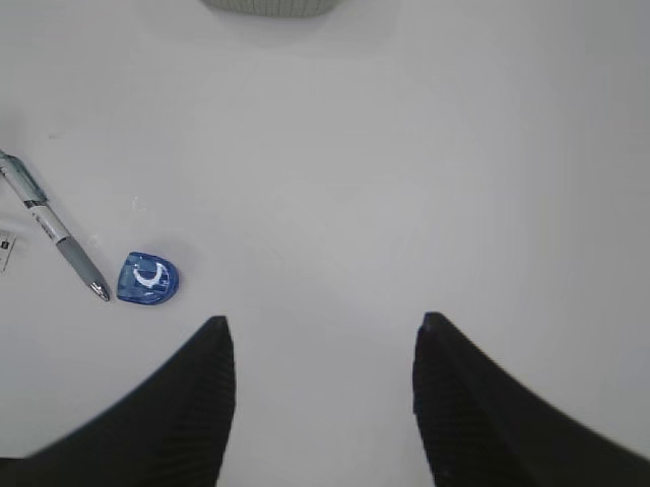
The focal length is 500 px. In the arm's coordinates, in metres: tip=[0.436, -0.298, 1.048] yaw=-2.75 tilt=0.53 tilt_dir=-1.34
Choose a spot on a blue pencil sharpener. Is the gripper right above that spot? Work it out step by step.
Blue pencil sharpener: at (147, 281)
Where the gripper would land: (283, 288)
Offset right in the picture ≈ -0.098 m
Offset up in the picture ≈ 0.006 m
Picture right, in the arm's axes = (cos(yaw), sin(yaw)) = (cos(-2.75), sin(-2.75)) = (-0.924, -0.382)
Picture up, in the arm's axes = (-sin(yaw), cos(yaw)) = (0.382, -0.924)
Move = offset right × picture right + offset up × picture up = -0.098 × (-0.924, -0.382) + 0.006 × (0.382, -0.924) = (0.093, 0.032) m
Goal = tip + move = (0.436, -0.298) + (0.093, 0.032) = (0.529, -0.266) m
Distance to move = √(0.093² + 0.032²) = 0.098 m
Lined up (within 0.02 m)? 0.098 ≥ 0.02, so no
